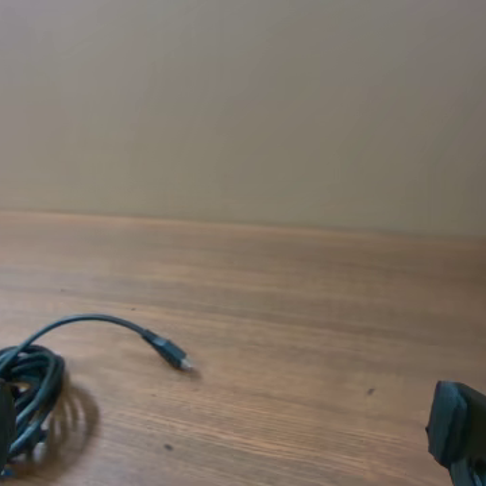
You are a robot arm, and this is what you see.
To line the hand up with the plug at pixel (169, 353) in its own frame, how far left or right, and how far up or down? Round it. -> left by 5 cm, down by 17 cm
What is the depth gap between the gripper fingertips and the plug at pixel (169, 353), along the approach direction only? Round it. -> ~23 cm
